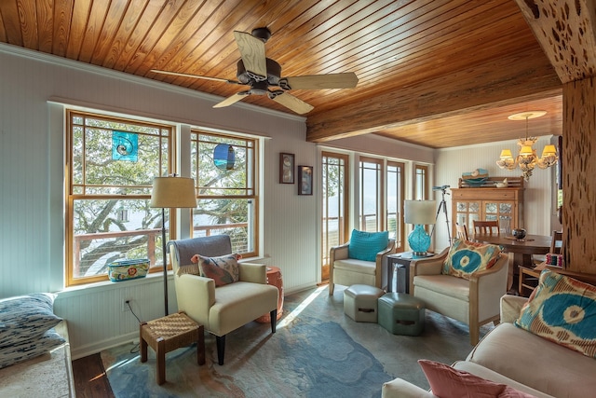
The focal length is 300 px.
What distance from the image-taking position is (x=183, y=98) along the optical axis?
3113 millimetres

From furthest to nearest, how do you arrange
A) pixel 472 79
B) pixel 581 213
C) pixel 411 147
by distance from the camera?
pixel 411 147
pixel 472 79
pixel 581 213

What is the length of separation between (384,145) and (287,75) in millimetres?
3310

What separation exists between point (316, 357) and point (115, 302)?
1861mm

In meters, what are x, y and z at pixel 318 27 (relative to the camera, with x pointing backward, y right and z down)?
(-1.94, 0.13, -1.12)

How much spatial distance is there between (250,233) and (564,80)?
130 inches

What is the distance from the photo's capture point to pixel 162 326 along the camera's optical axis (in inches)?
93.6

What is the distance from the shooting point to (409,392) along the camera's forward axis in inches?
41.9

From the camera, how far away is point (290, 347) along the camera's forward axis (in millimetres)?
2662

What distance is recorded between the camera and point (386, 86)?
10.1ft

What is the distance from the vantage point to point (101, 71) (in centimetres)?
260

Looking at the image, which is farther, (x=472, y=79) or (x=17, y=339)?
(x=472, y=79)

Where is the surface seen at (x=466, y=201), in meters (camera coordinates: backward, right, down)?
(-5.77, 3.27, 0.05)

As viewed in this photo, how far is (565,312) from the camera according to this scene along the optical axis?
5.81ft

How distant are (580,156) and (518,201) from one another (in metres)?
3.70

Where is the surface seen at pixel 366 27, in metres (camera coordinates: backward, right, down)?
(-1.95, 0.45, -1.13)

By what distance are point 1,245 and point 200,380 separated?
1.81 m

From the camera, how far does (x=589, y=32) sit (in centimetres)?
134

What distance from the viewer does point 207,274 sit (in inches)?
110

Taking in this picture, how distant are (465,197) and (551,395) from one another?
494 cm

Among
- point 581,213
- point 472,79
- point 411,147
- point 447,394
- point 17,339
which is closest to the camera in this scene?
point 447,394

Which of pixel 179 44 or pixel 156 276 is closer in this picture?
pixel 179 44

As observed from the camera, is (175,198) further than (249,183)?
No
